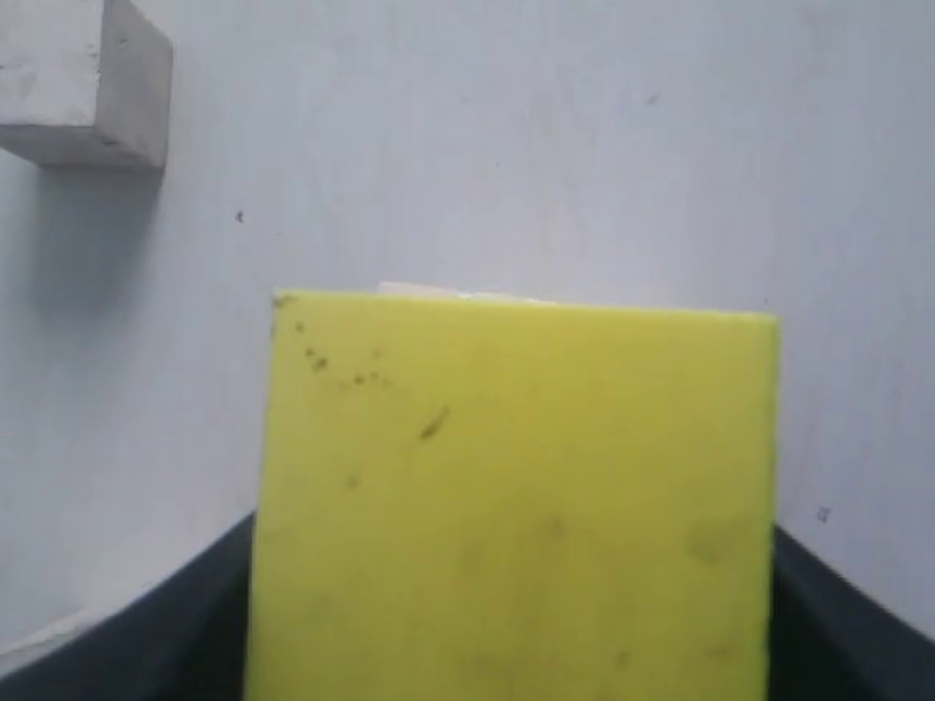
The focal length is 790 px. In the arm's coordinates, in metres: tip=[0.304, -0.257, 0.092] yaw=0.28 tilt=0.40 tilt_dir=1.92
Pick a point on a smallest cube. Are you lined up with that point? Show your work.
Smallest cube: pixel (84, 63)
Going straight down, the gripper lands at: (521, 560)
Offset right in the image ≈ -0.113 m
Offset up in the image ≈ 0.107 m
Image right, in the arm's axes = (cos(yaw), sin(yaw)) = (cos(0.28), sin(0.28)) = (0.961, 0.276)
Image up, in the arm's axes = (-sin(yaw), cos(yaw)) = (-0.276, 0.961)
Move = offset right × image right + offset up × image up = -0.113 × (0.961, 0.276) + 0.107 × (-0.276, 0.961) = (-0.138, 0.072) m
New position = tip + move = (0.304, -0.257) + (-0.138, 0.072) = (0.166, -0.185) m
Distance to move = √((-0.138)² + 0.072²) = 0.156 m
Lined up (within 0.02 m)? 0.156 ≥ 0.02, so no
